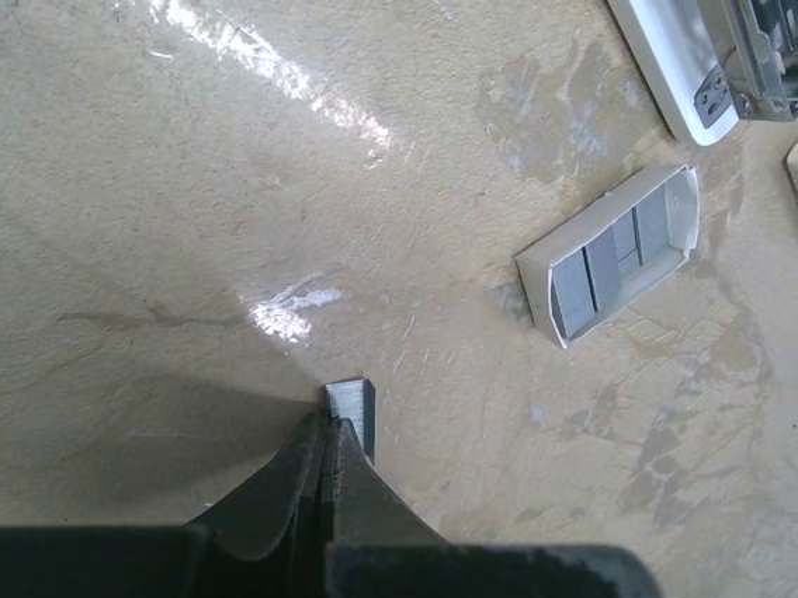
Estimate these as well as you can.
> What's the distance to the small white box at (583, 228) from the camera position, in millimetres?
155
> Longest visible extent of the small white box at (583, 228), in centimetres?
6.2
